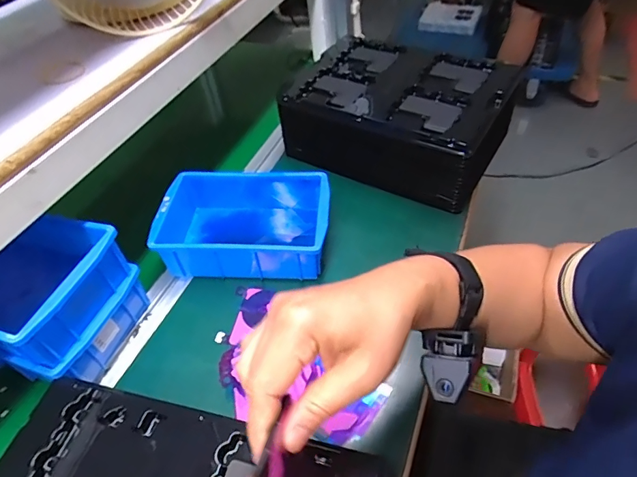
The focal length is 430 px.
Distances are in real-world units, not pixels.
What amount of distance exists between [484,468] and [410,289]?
1.113ft

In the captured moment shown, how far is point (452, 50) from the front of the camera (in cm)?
224.8

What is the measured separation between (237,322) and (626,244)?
0.365 metres

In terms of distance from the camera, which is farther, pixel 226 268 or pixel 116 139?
pixel 226 268

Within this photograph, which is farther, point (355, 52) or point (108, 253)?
point (355, 52)

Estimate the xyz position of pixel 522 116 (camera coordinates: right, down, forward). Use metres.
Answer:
(0.844, -0.508, 1.797)

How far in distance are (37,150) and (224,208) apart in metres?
0.261

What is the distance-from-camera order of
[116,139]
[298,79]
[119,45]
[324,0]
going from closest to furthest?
[116,139]
[119,45]
[298,79]
[324,0]

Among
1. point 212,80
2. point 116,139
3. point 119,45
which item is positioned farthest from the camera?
point 212,80

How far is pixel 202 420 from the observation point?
34.8 cm

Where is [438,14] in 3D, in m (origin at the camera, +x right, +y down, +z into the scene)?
(0.592, -1.103, 2.134)

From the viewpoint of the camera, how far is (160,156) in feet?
3.413

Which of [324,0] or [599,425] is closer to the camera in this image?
[599,425]

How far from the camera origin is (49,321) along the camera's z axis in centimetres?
36.2

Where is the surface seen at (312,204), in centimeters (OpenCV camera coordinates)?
(-0.9, -4.4, 56.9)

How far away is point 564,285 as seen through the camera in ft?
1.086

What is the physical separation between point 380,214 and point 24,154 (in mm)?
406

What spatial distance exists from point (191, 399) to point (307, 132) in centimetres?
38.8

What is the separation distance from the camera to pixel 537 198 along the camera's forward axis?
111.6cm

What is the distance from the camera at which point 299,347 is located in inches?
9.02

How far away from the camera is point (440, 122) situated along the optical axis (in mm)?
545

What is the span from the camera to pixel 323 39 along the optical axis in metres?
0.846

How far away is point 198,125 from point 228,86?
0.446 ft
